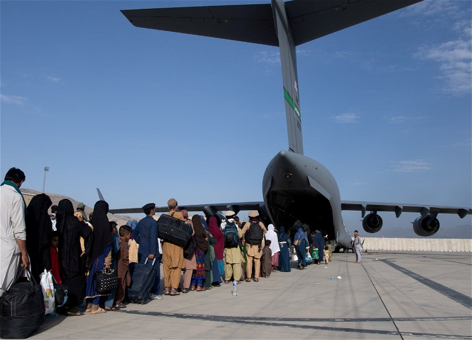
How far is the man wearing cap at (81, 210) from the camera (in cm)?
526.6
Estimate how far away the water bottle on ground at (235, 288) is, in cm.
588.7
